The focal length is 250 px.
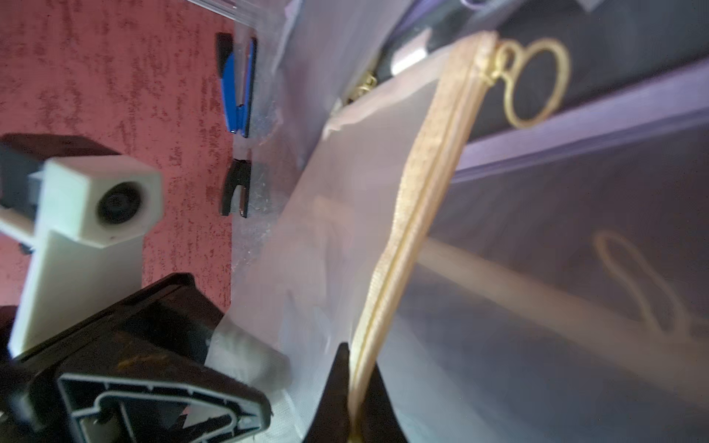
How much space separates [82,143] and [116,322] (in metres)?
0.078

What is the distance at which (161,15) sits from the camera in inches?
21.16

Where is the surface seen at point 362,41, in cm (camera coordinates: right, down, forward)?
(0.8, -10.2, 15.4)

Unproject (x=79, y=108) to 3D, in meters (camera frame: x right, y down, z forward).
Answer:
(-0.525, -0.198, 0.479)

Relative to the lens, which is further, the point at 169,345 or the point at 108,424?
the point at 169,345

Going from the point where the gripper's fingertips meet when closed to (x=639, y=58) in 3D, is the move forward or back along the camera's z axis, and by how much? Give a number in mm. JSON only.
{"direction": "back", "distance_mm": 17}

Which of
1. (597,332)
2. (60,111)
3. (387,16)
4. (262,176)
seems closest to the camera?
(597,332)

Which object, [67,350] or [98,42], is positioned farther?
[98,42]

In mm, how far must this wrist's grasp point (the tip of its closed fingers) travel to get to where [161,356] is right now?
83

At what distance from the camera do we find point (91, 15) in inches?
18.77

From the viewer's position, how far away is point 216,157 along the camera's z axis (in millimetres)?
625

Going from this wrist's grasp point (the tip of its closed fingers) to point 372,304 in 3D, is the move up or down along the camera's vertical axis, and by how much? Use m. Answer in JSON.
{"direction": "up", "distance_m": 0.025}

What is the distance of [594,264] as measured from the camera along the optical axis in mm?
89

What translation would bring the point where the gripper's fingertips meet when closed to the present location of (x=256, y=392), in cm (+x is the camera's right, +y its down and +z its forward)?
(-4.0, 1.8, 0.9)

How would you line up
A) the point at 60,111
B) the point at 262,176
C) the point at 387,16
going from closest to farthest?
the point at 387,16 → the point at 262,176 → the point at 60,111

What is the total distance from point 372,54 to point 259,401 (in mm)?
174

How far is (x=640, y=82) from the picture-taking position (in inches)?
3.06

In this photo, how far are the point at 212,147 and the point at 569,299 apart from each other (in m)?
0.701

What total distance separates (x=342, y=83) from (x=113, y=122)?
59.4cm

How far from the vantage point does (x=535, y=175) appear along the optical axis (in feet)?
0.333

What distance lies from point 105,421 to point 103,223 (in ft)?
0.247

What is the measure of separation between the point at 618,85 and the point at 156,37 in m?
0.754

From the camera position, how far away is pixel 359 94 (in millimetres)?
174

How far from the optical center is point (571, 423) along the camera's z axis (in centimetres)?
9.6

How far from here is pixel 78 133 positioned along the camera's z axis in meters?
0.482

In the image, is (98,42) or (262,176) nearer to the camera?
(262,176)

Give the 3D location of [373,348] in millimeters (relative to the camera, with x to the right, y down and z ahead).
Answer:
(7, 37, 76)
